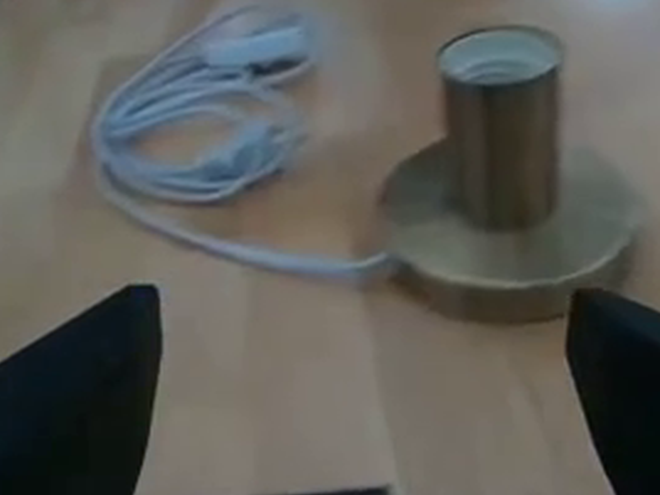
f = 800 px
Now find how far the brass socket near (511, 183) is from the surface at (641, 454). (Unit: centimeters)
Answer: 19.5 cm
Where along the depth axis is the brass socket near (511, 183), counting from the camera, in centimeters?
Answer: 28.0 cm
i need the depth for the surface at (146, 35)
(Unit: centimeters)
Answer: 51.7 cm
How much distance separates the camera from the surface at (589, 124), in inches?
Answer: 14.5 in
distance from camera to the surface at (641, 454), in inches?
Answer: 3.6 in
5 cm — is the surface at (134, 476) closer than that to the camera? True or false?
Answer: false
